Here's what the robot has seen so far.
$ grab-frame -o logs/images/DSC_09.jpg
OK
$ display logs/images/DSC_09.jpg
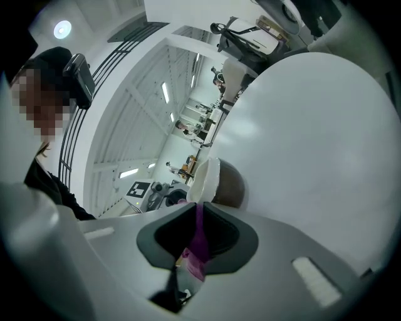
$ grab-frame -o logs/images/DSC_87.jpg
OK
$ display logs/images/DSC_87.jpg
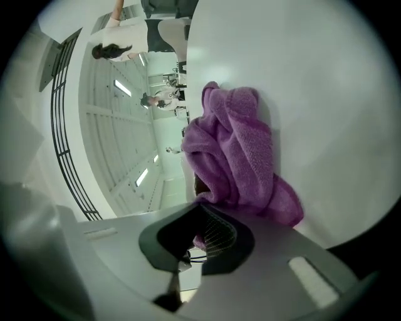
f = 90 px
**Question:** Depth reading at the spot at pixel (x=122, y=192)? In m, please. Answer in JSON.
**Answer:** {"answer_m": 2.03}

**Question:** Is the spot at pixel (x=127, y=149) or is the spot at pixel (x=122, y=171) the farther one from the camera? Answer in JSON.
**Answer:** {"answer": "spot at pixel (x=127, y=149)"}

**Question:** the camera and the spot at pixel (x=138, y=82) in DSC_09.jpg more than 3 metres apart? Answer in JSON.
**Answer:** {"answer": false}

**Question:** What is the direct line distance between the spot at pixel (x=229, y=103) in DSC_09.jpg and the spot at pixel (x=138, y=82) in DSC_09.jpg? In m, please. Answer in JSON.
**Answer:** {"answer_m": 2.15}

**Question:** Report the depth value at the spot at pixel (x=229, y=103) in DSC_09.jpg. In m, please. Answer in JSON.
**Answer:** {"answer_m": 0.85}

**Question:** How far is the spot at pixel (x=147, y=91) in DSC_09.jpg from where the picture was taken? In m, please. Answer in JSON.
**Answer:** {"answer_m": 2.07}

